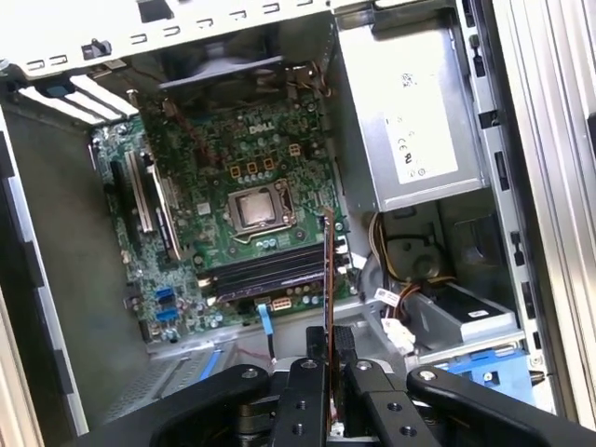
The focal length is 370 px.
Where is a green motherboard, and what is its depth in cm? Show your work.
Position in the image: (243, 176)
Opposite edges: (116, 227), (335, 181)
Size in the image = √((335 - 116)² + (227 - 181)²) = 224 px
Real size ≈ 24.3 cm
Distance from the camera = focal length · real size / size in the image = 370 · 24.3 / 224 = 40.1 cm
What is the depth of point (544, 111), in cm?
41.2
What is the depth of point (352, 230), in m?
0.411
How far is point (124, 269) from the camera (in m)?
0.399
